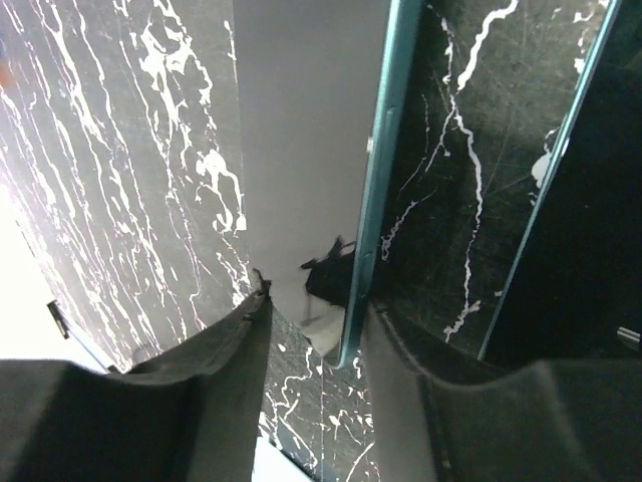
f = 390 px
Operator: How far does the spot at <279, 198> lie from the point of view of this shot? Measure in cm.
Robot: That's 15.0 cm.
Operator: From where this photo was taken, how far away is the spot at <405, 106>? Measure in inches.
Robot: The spot at <405, 106> sits about 4.2 in away.
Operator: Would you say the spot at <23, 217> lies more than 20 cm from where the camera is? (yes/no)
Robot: Yes
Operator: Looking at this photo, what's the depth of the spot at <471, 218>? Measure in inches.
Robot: Maybe 4.3 in.
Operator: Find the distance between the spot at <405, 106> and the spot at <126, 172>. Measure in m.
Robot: roughly 0.200 m
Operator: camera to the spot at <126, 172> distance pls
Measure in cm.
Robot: Looks like 24.5 cm.
